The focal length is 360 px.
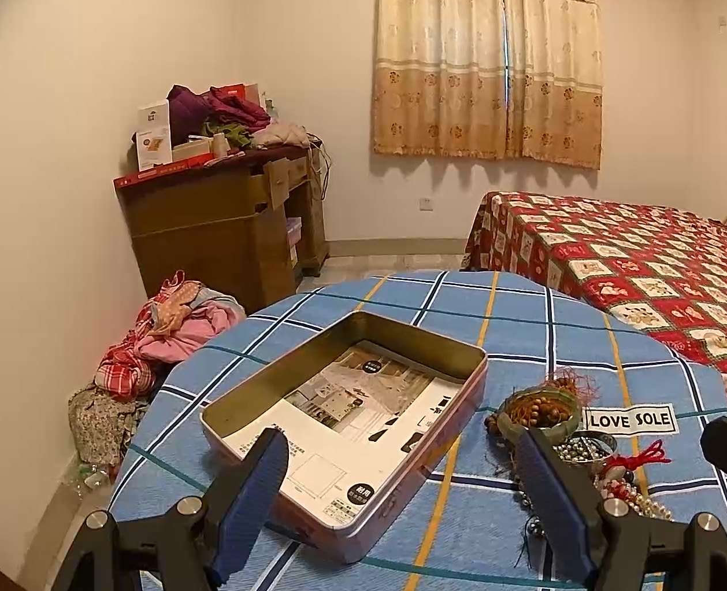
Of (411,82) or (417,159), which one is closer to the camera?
(411,82)

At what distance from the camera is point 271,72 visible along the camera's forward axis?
1.892m

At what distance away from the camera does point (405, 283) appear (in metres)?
0.508

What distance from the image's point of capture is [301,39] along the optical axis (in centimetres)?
178.9

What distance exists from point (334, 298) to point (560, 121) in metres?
2.139

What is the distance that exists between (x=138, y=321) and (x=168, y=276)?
8.55 inches

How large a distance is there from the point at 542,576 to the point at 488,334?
0.271m

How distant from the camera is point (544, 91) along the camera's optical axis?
172.9 centimetres

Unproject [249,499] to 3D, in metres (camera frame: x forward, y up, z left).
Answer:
(0.077, -0.050, 0.030)

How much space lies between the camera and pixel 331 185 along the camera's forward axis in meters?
2.239

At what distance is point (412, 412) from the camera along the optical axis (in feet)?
0.943

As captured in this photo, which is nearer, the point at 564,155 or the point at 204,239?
the point at 204,239

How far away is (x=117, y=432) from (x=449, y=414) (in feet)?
3.546

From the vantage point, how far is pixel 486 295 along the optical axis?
0.457 m

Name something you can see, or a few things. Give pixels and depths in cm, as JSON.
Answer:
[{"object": "printed paper sheet", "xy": [338, 420], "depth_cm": 28.6}, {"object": "rectangular metal tin", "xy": [259, 396], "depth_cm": 28.7}]

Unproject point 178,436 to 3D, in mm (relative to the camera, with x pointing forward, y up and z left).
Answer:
(263, -116, 166)

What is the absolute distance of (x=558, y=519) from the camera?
64 mm

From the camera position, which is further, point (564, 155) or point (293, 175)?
point (564, 155)
